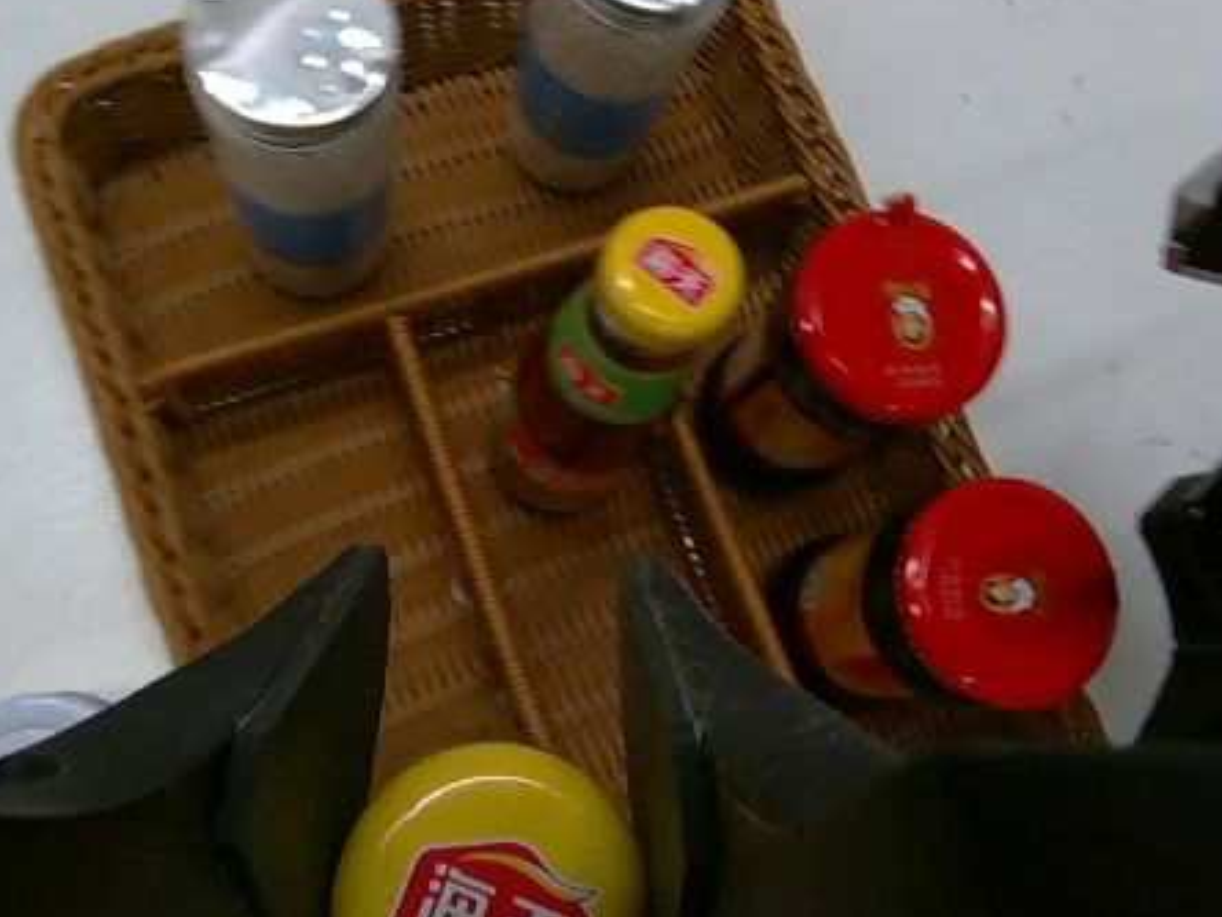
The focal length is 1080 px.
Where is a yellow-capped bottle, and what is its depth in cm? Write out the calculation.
Position in the image: (595, 384)
Edges: (554, 320), (674, 397)
Span in the image = √((674 − 554)² + (397 − 320)²) = 143 px
True span ≈ 3.8 cm
Depth = focal length × true span / span in the image = 1080 × 3.8 / 143 = 28.7 cm
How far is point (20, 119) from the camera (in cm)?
37.4
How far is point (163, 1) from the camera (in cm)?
45.6
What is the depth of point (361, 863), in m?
0.105
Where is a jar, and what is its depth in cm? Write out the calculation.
Position in the image: (290, 26)
Edges: (202, 117), (394, 117)
Span in the image = 394 − 202 = 192 px
True span ≈ 5.3 cm
Depth = focal length × true span / span in the image = 1080 × 5.3 / 192 = 29.8 cm
